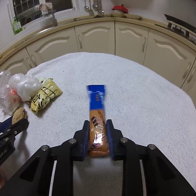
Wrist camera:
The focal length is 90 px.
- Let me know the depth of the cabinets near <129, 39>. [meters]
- Estimated at 0.710 m.
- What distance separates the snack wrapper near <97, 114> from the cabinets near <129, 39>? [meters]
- Estimated: 0.871 m.
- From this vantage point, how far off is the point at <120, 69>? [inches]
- The depth is 7.9 in.
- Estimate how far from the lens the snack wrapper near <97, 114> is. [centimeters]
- It's roughly 12.4 cm from the lens.
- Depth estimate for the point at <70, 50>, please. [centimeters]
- 72.3 cm.
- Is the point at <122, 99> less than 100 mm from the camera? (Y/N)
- N
